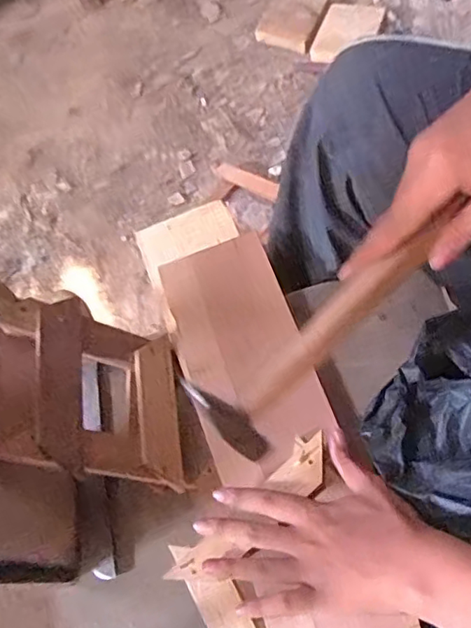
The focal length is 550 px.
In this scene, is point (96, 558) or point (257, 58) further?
point (257, 58)

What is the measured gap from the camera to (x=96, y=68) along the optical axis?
177.0 cm

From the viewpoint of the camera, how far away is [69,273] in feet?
4.53

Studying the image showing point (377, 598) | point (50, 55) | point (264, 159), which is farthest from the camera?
point (50, 55)

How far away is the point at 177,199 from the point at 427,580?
3.983 feet

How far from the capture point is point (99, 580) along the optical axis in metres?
0.48

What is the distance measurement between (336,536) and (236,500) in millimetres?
93

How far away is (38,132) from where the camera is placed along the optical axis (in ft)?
5.76

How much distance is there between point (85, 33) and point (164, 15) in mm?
228

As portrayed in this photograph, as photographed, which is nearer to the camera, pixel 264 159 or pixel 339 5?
pixel 264 159

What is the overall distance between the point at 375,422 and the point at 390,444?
0.03m

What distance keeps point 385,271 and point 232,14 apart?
64.22 inches

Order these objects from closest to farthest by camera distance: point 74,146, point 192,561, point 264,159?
point 192,561 < point 264,159 < point 74,146

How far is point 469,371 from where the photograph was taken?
1.294 ft

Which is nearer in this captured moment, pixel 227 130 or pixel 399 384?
pixel 399 384

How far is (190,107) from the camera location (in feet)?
5.26

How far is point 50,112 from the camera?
1.73m

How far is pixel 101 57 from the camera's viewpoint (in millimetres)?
1793

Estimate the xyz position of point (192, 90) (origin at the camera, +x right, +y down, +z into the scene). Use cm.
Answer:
(-8.7, -54.2, 163.0)

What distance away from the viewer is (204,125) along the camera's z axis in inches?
61.37

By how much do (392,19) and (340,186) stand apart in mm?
1249

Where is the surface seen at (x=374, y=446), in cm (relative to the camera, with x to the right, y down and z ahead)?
(11.3, 10.8, 42.1)

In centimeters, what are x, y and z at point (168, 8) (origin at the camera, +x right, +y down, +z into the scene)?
(-16.0, -83.4, 189.0)
